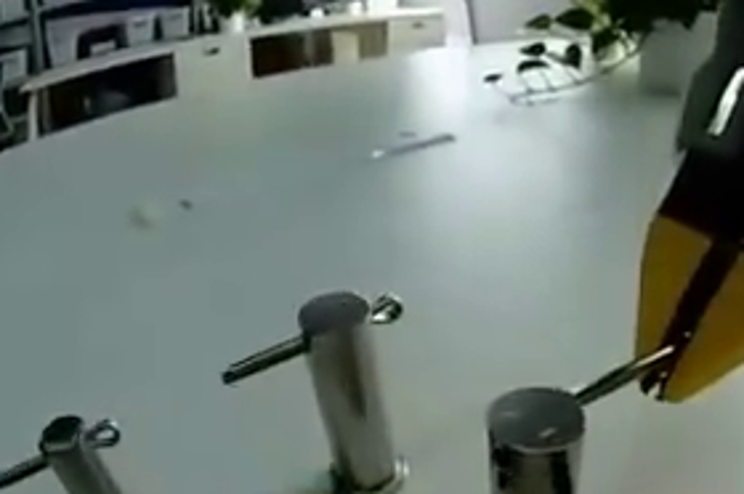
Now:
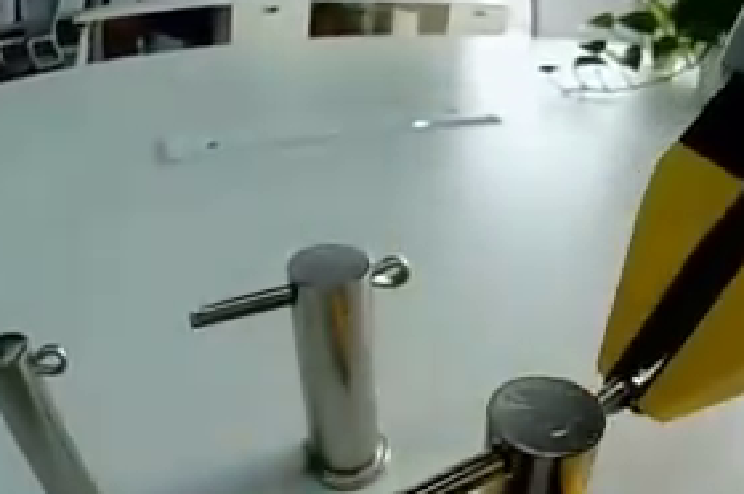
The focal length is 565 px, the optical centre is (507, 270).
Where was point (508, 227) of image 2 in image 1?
[478, 243]
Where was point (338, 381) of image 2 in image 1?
[355, 412]
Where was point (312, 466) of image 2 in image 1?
[340, 488]
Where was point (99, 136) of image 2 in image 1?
[73, 209]
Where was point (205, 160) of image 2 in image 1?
[182, 219]
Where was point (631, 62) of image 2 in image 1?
[572, 60]
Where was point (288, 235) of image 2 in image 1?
[275, 282]
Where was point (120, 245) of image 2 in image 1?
[119, 315]
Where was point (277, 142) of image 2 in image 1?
[246, 191]
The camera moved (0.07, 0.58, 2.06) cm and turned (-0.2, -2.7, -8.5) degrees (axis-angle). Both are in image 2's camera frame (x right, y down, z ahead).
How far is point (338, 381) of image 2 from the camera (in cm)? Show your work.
Same point in image 1: (355, 412)
Lens distortion: too large to triangulate
Depth: about 12.9 cm
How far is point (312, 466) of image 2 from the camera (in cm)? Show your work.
Same point in image 1: (340, 488)
Lens distortion: too large to triangulate
Depth: about 15.0 cm
